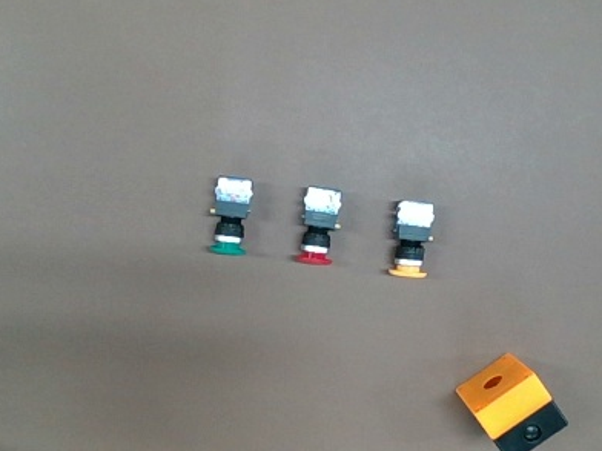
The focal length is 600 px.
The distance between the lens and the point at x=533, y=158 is 62.3 centimeters.
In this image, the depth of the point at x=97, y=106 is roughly 61.7 centimeters.
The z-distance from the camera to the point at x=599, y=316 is 63.6 centimeters.
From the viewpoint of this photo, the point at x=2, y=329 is 63.4 centimeters away.
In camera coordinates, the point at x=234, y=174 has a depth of 62.3 centimeters.
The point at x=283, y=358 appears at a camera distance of 63.8 centimeters.
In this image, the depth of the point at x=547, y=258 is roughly 63.1 centimeters.
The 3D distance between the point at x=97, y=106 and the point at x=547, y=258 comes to 49.8 centimeters.
